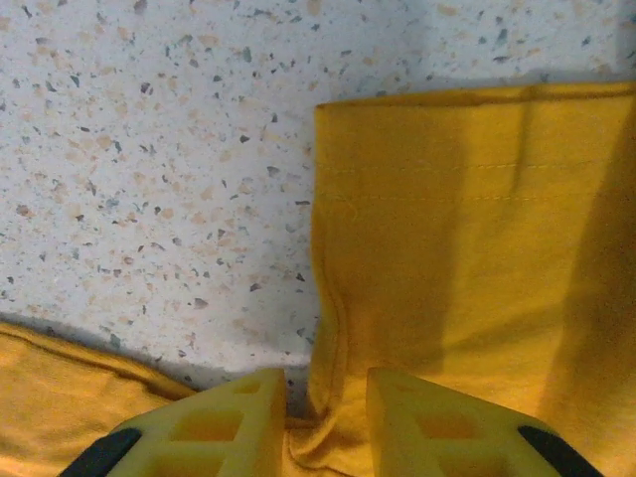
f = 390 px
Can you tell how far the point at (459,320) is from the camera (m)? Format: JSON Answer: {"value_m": 0.095}
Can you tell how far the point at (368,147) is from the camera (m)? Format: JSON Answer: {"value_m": 0.088}
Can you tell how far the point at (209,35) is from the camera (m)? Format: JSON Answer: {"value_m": 0.089}
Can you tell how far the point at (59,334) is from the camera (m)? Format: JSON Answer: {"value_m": 0.109}
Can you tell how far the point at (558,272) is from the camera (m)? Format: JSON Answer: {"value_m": 0.091}
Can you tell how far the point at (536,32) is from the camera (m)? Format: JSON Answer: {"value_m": 0.083}
